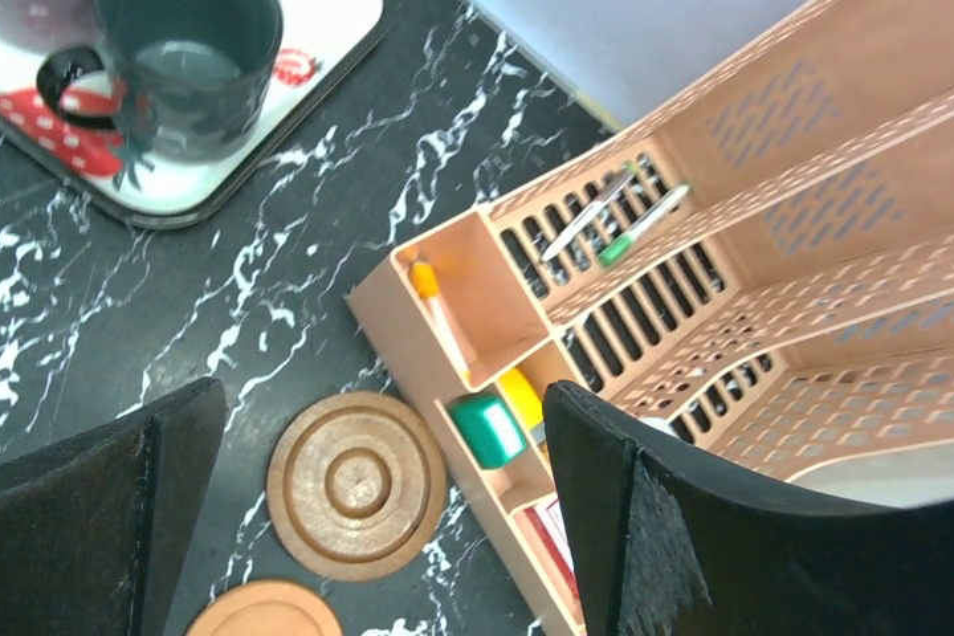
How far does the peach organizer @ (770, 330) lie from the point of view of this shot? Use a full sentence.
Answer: The camera's distance to the peach organizer @ (770, 330) comes out to 37.8 cm.
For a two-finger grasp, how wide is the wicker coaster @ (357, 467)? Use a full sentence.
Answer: To fit around the wicker coaster @ (357, 467), the fingers should spread 10.7 cm.
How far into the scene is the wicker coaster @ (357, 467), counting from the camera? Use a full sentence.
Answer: The photo places the wicker coaster @ (357, 467) at a depth of 34.5 cm.
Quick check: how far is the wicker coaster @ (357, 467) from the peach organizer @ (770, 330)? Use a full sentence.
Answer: The vector from the wicker coaster @ (357, 467) to the peach organizer @ (770, 330) has a length of 28.5 cm.
